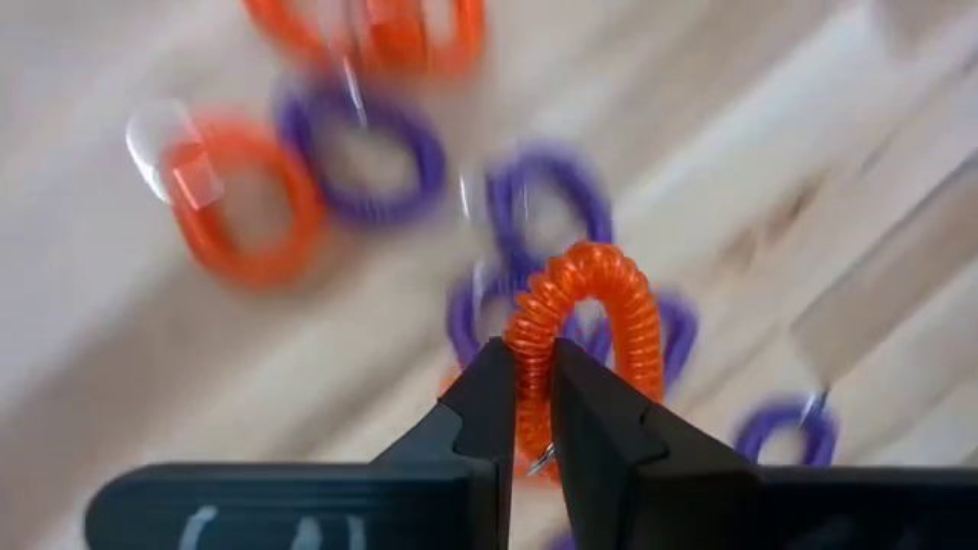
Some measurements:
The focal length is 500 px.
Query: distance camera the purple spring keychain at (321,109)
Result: 16.0 cm
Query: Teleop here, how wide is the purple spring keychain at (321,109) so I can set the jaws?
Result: 3.9 cm
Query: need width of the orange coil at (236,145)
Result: 5.4 cm
